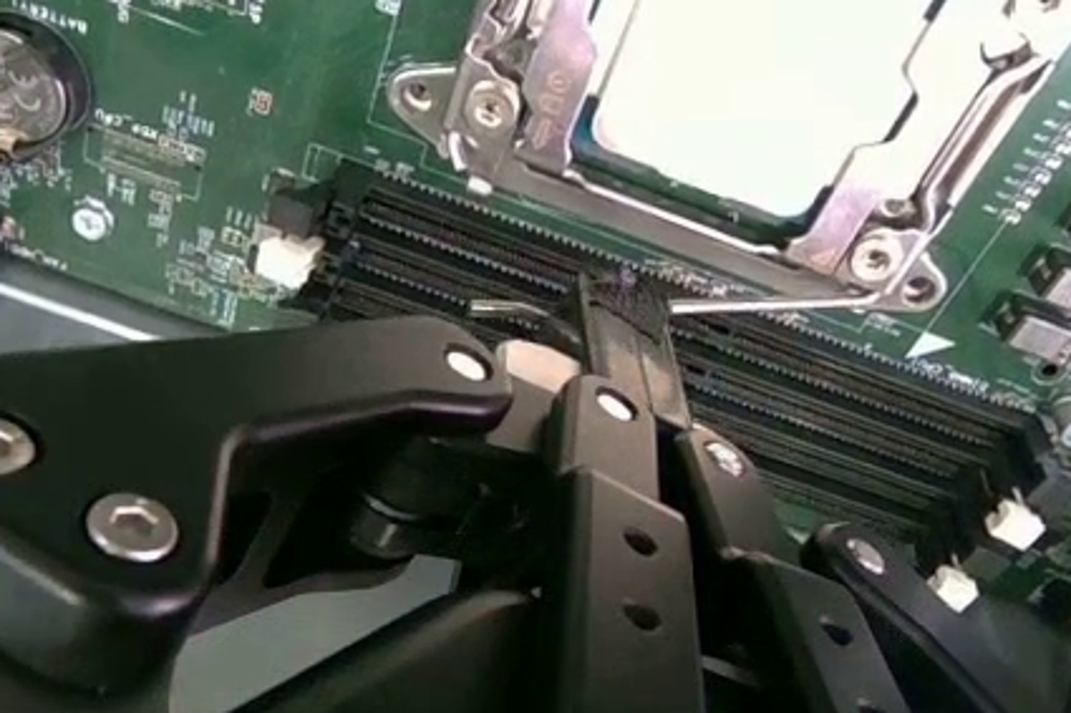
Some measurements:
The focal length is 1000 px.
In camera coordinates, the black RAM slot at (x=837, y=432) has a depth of 19.6 centimeters.
